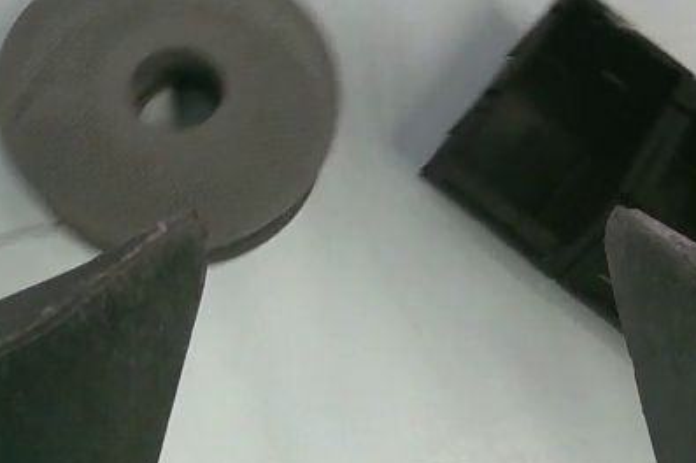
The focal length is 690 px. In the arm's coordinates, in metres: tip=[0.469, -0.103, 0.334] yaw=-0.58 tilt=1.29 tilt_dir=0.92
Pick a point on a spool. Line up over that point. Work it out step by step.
Spool: at (163, 93)
Where the gripper would land: (291, 363)
Gap right in the picture ~ -0.097 m
Gap up in the picture ~ 0.166 m
Picture right, in the arm's axes = (cos(yaw), sin(yaw)) = (cos(-0.58), sin(-0.58)) = (0.836, -0.548)
Picture up, in the arm's axes = (-sin(yaw), cos(yaw)) = (0.548, 0.836)
Move = gap right * picture right + gap up * picture up = -0.097 * (0.836, -0.548) + 0.166 * (0.548, 0.836) = (0.010, 0.192) m
Target = tip + move = (0.469, -0.103) + (0.010, 0.192) = (0.479, 0.089) m
Distance to move = sqrt(0.010**2 + 0.192**2) = 0.192 m
Lined up before moving (within 0.02 m)? 0.192 >= 0.02, so no
